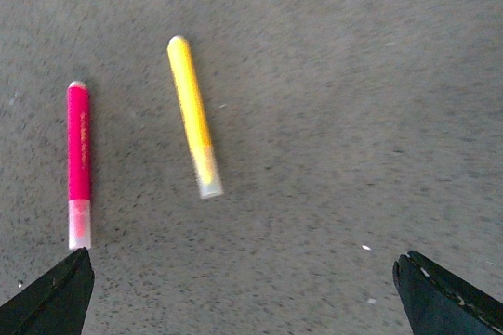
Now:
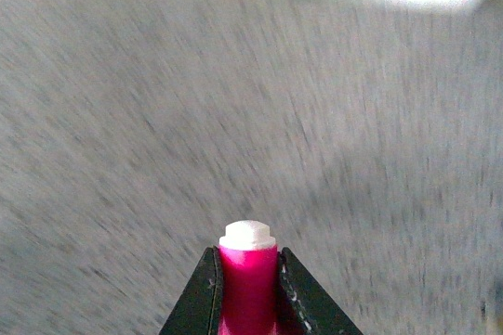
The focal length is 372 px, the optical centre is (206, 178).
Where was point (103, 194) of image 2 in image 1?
out of view
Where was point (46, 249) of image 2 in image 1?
out of view
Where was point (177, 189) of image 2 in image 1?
[19, 61]
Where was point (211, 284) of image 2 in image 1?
on the gripper
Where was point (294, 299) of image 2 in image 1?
on the gripper
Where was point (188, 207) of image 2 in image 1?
[25, 67]
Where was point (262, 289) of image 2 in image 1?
on the gripper
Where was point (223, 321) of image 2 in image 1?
moved
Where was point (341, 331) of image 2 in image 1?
on the gripper
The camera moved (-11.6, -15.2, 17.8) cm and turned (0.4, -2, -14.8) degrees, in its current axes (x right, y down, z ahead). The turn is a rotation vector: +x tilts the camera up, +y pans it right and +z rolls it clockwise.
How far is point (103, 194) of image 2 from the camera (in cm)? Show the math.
In image 1: out of view, so can't triangulate
Estimated depth ≈ 17.6 cm
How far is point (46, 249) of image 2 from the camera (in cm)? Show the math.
In image 1: out of view, so can't triangulate
Estimated depth ≈ 17.0 cm
